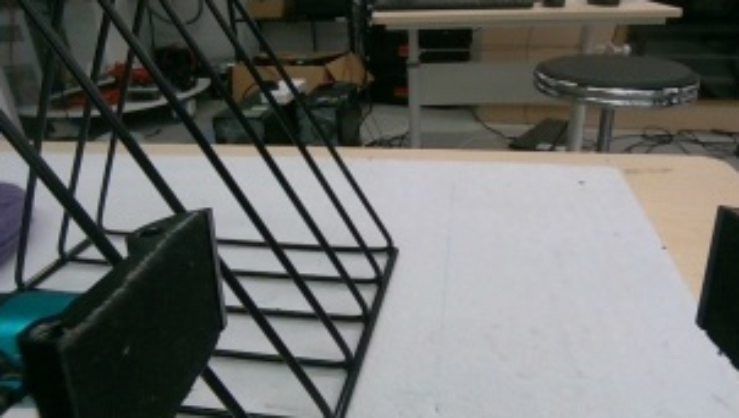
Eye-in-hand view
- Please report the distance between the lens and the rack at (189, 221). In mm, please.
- I'd say 84 millimeters.
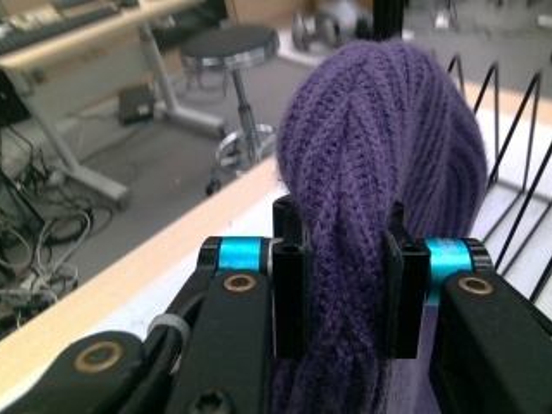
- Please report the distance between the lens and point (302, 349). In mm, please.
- I'd say 82 millimeters.
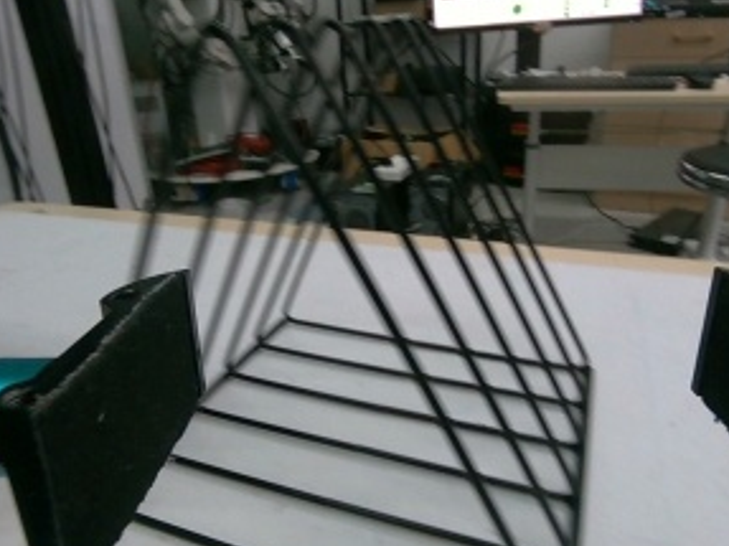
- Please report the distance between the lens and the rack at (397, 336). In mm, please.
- I'd say 145 millimeters.
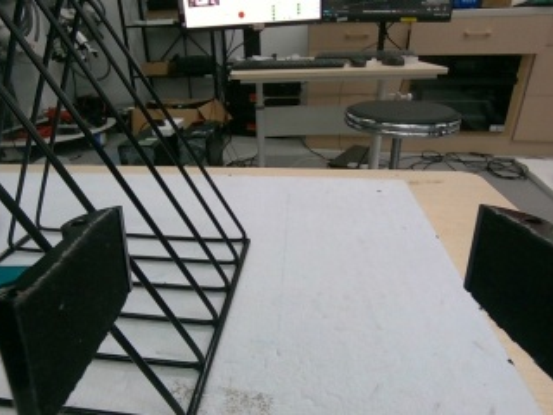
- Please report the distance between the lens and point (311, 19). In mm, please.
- I'd say 1610 millimeters.
